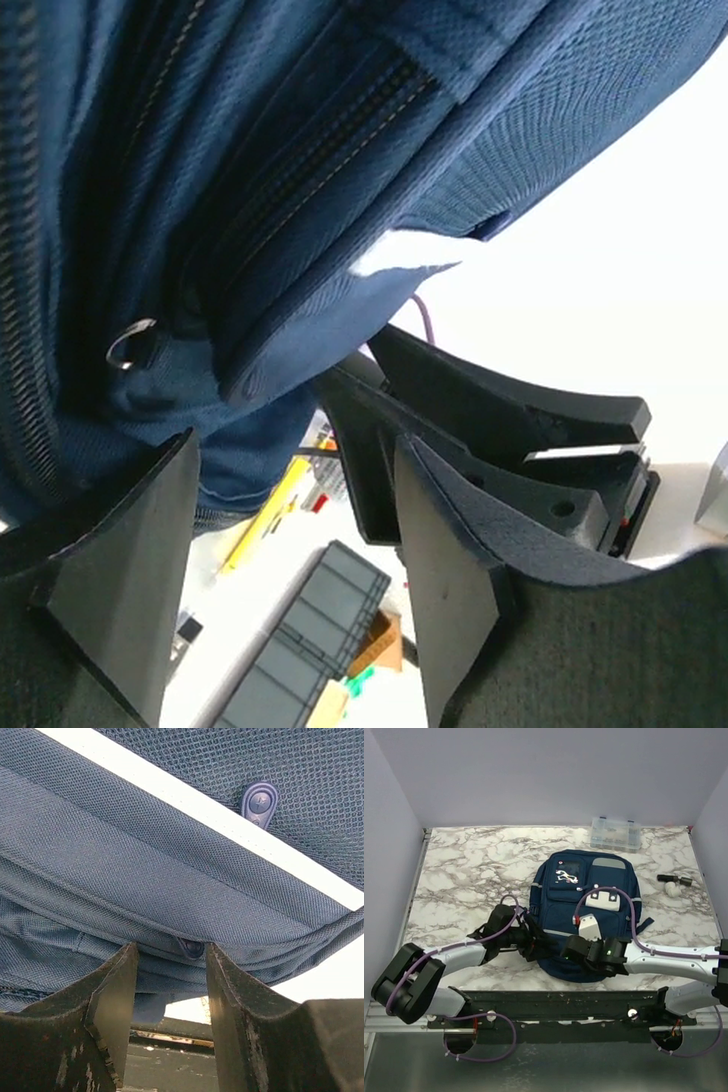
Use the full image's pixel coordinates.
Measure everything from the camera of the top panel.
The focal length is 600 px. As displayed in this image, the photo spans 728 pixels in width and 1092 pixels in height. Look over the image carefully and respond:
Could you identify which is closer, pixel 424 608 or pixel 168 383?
pixel 424 608

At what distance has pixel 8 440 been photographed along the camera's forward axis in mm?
100

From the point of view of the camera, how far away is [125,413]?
0.422 feet

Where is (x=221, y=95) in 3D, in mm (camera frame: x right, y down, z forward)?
(-21, -39, 86)

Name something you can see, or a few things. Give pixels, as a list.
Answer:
- yellow pencil [264, 524]

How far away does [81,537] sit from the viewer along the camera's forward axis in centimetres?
8.0

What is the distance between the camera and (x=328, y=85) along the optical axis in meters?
0.091

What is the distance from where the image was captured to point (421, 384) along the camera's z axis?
273 millimetres

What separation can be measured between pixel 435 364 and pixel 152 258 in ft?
0.577

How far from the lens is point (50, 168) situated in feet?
0.235

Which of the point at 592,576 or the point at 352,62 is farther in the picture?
the point at 352,62

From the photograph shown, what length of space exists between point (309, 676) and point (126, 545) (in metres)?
2.855

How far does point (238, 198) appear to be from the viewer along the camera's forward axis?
0.340 feet

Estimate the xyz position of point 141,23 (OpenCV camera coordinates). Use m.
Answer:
(-0.029, -0.045, 0.077)

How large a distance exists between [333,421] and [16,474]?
15.8cm

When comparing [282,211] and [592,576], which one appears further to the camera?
[282,211]

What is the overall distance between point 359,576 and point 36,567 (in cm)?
319.4

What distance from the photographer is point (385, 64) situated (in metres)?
0.087
